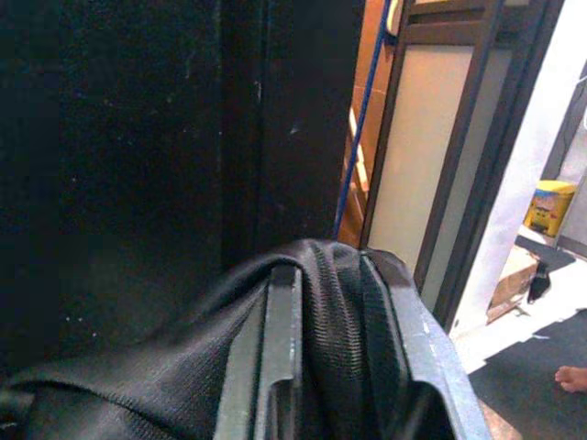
The distance from the camera to the spot at (444, 183) minus the distance to the spot at (38, 73) comes out to 64.6 centimetres.
The photo places the spot at (86, 60) at a depth of 22.2 centimetres.
Between the spot at (499, 176) and the spot at (86, 60), the distance is 93.5 centimetres.
Of the spot at (499, 176) and the spot at (169, 372), nearest the camera position is the spot at (169, 372).
Going straight from the spot at (169, 372) to the spot at (175, 423) covers 1.1 centimetres.
The distance between the lens and the spot at (265, 394) is 6.4 centimetres.
